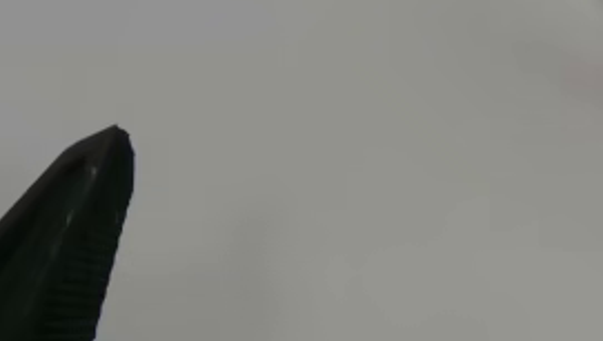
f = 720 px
[request] From where this photo was taken, how far away is the point at <205, 121>? Round it. Write numbers in words.
[reply] thirty-seven centimetres
[request] Camera distance of the point at <176, 145>? Round it. Write numbers in words.
[reply] thirty-five centimetres
[request] How far away from the viewer does the point at <488, 163> sit? Round it. Write numbers in words.
[reply] thirty-three centimetres
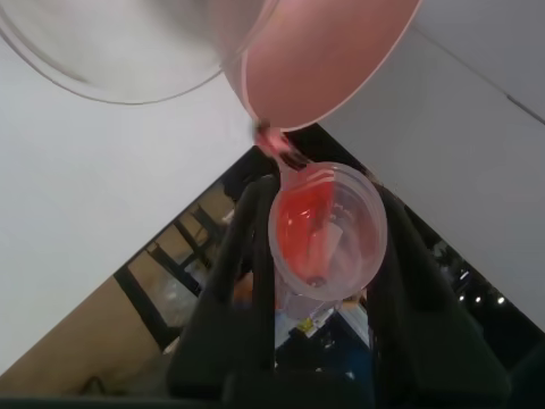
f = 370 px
[request] From where this photo was taken, how far away is the point at <41, 267>? Round it. Write numbers in words.
[reply] thirty-one centimetres
[request] Camera distance of the point at <116, 93>? Round it. Write numbers in words.
[reply] twenty-three centimetres
[request] How far away from the viewer does the point at <194, 58> sit? Round it. Write numbers in words.
[reply] twenty-five centimetres
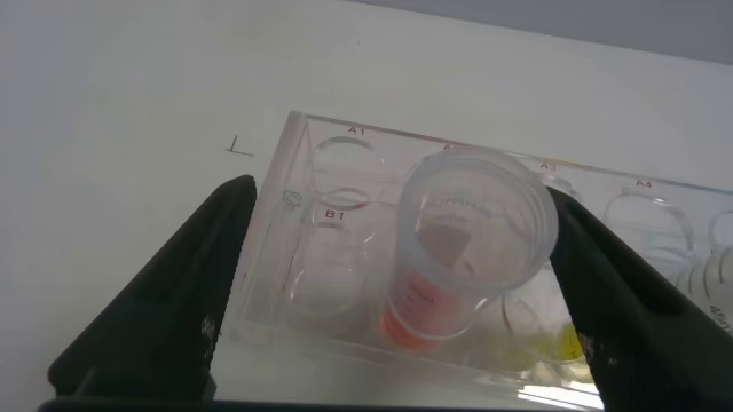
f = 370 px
[request] From where this photo was taken, how far away is the point at <649, 102>? Round it. Write numbers in words.
[reply] twenty-six centimetres
[request] Camera distance of the point at <113, 21>? Round it. Write numbers in words.
[reply] twenty-six centimetres
[request] How far away from the viewer does the point at <247, 211> sit? Round it. Write numbers in words.
[reply] eleven centimetres
